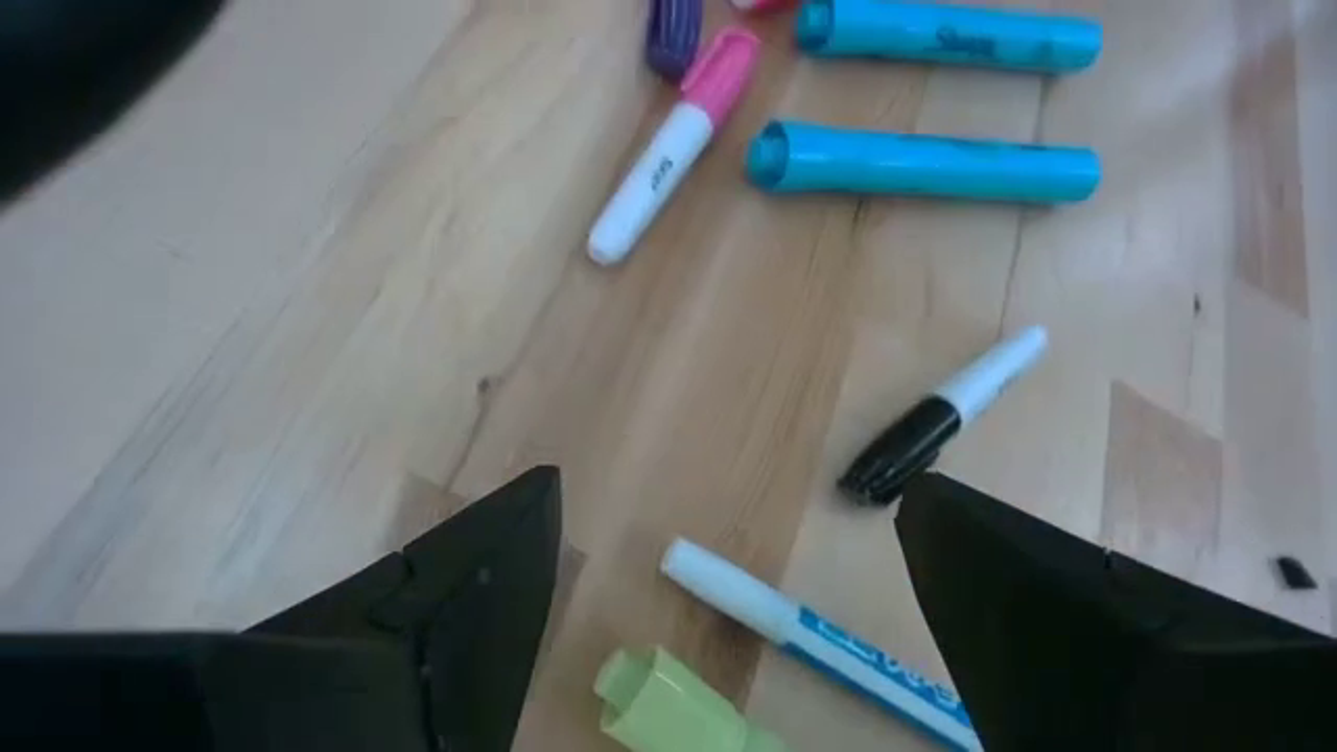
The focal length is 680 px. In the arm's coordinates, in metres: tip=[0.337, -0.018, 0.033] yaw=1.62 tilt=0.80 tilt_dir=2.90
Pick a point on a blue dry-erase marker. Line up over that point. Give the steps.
Blue dry-erase marker: pixel (786, 623)
Spot straight below the gripper: (668, 543)
Error right in the picture ≈ 0.026 m
Error up in the picture ≈ -0.016 m
Picture right, in the arm's axes = (cos(yaw), sin(yaw)) = (cos(1.62), sin(1.62)) = (-0.049, 0.999)
Picture up, in the arm's axes = (-sin(yaw), cos(yaw)) = (-0.999, -0.049)
Move = error right × picture right + error up × picture up = 0.026 × (-0.049, 0.999) + (-0.016) × (-0.999, -0.049) = (0.015, 0.027) m
New position = tip + move = (0.337, -0.018) + (0.015, 0.027) = (0.352, 0.009) m
Length of the move = √(0.015² + 0.027²) = 0.031 m
Already lined up (within 0.02 m)? 0.031 ≥ 0.02, so no
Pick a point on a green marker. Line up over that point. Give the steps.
Green marker: pixel (665, 713)
Spot straight below the gripper: (668, 543)
Error right in the picture ≈ -0.003 m
Error up in the picture ≈ -0.033 m
Picture right, in the arm's axes = (cos(yaw), sin(yaw)) = (cos(1.62), sin(1.62)) = (-0.049, 0.999)
Picture up, in the arm's axes = (-sin(yaw), cos(yaw)) = (-0.999, -0.049)
Move = error right × picture right + error up × picture up = -0.003 × (-0.049, 0.999) + (-0.033) × (-0.999, -0.049) = (0.033, -0.001) m
New position = tip + move = (0.337, -0.018) + (0.033, -0.001) = (0.370, -0.019) m
Length of the move = √(0.033² + (-0.001)²) = 0.033 m
Already lined up (within 0.02 m)? 0.033 ≥ 0.02, so no
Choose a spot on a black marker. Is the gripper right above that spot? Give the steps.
Black marker: pixel (899, 456)
Spot straight below the gripper: (668, 543)
Error right in the picture ≈ 0.057 m
Error up in the picture ≈ 0.022 m
Picture right, in the arm's axes = (cos(yaw), sin(yaw)) = (cos(1.62), sin(1.62)) = (-0.049, 0.999)
Picture up, in the arm's axes = (-sin(yaw), cos(yaw)) = (-0.999, -0.049)
Move = error right × picture right + error up × picture up = 0.057 × (-0.049, 0.999) + 0.022 × (-0.999, -0.049) = (-0.025, 0.056) m
New position = tip + move = (0.337, -0.018) + (-0.025, 0.056) = (0.312, 0.038) m
Length of the move = √((-0.025)² + 0.056²) = 0.061 m
Lined up (within 0.02 m)? 0.061 ≥ 0.02, so no
